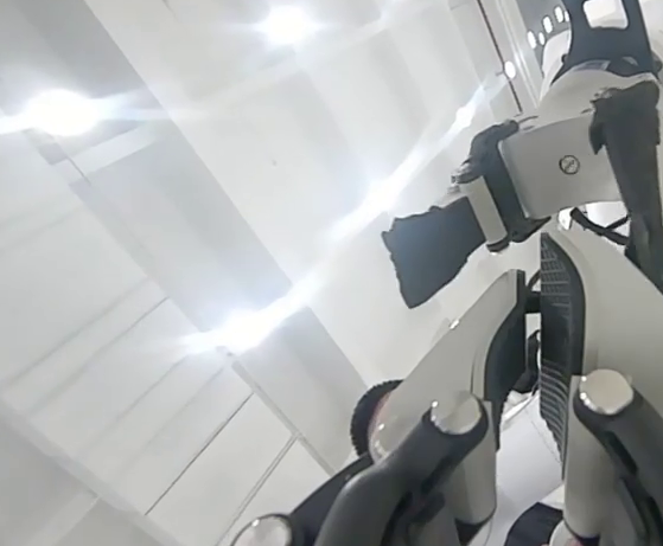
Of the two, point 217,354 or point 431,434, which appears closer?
point 431,434

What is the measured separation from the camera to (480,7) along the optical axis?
6805mm

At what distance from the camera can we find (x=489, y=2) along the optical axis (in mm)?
6755

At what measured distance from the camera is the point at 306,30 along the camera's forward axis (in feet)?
18.04

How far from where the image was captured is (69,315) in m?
4.74

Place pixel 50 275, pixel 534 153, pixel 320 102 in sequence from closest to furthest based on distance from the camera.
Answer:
pixel 534 153 < pixel 50 275 < pixel 320 102

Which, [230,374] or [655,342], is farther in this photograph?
[230,374]

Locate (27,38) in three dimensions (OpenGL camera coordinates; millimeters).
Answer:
(-1941, 1658, -4721)

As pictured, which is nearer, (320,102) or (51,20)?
(51,20)

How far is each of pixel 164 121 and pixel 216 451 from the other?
2.75 m

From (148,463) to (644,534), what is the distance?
206.63 inches

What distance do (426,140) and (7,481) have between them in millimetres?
4585

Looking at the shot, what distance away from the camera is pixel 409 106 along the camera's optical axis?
6090 mm

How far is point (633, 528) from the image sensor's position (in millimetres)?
67

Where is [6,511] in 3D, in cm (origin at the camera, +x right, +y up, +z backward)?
(-200.6, -161.3, -466.1)

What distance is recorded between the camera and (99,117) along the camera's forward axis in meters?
4.75

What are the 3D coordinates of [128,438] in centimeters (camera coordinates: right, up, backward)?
(-138.7, -126.1, -488.0)

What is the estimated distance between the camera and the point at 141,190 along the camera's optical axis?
4876 millimetres

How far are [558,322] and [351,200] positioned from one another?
5.57 m

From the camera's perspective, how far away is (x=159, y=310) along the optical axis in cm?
499.6

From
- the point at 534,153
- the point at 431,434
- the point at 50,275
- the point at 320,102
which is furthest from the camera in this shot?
the point at 320,102

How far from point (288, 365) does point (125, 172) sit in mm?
2098

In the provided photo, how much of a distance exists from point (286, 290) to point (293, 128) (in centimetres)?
150.9
